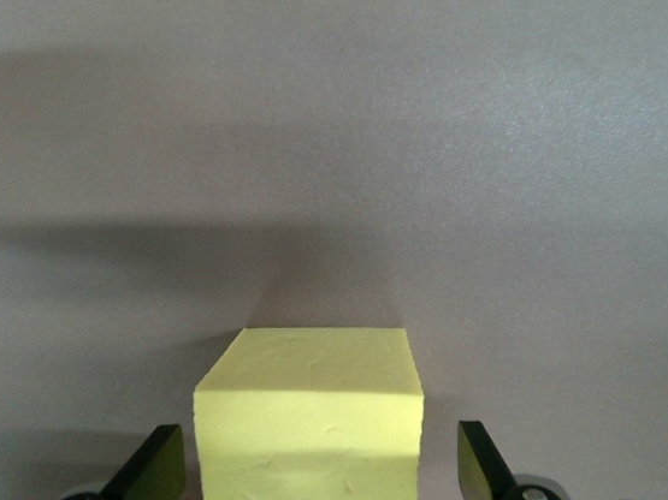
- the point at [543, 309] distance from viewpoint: 17.4 cm
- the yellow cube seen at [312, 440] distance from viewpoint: 12.0 cm
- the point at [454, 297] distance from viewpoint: 17.5 cm
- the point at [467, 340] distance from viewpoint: 17.7 cm
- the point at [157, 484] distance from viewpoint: 12.8 cm
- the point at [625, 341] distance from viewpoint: 17.4 cm
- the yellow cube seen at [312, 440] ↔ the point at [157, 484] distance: 4.6 cm
